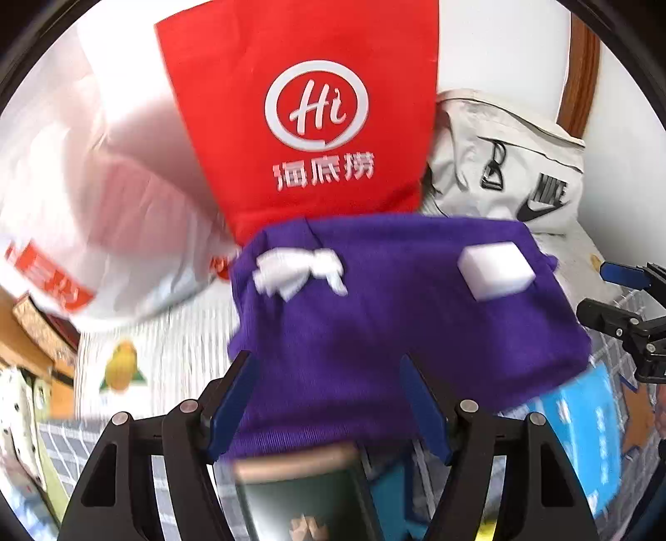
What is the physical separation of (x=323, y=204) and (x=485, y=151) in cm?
21.0

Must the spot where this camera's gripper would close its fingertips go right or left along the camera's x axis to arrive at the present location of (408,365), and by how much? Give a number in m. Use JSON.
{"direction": "right", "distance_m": 0.035}

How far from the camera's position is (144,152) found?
0.219m

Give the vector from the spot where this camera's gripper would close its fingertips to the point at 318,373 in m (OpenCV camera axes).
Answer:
(-0.008, 0.034, 0.073)

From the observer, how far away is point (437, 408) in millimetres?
72

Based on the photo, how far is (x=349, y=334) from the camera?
22.4 centimetres

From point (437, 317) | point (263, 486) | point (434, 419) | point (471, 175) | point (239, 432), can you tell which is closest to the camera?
point (434, 419)

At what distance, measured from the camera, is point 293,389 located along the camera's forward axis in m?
0.191

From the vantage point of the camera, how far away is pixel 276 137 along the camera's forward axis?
0.188m

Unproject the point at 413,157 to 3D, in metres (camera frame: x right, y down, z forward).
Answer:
(0.086, -0.134, 0.225)

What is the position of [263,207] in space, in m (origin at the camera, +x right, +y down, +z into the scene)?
(-0.068, -0.085, 0.252)

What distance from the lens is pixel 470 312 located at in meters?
0.229

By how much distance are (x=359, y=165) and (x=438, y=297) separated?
0.500 ft

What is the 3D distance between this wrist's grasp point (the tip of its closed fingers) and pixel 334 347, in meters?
0.088

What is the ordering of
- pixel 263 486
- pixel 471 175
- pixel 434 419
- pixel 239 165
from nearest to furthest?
pixel 434 419 < pixel 263 486 < pixel 239 165 < pixel 471 175

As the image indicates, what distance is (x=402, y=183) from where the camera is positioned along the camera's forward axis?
0.251 meters

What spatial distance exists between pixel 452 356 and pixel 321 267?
0.486 feet

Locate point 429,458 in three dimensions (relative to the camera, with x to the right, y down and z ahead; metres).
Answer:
(0.081, 0.136, 0.161)

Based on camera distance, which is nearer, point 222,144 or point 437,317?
point 222,144

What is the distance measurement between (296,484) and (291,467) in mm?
11

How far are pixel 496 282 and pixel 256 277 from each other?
22.8 cm

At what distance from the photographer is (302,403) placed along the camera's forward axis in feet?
0.598

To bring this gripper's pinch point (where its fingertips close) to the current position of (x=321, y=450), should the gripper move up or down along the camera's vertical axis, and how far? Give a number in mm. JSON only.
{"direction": "down", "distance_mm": 57}

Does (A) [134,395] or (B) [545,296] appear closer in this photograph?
(A) [134,395]

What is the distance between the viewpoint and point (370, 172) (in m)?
0.233

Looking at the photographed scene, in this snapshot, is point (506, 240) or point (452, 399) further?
point (506, 240)

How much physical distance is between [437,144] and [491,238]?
0.134 m
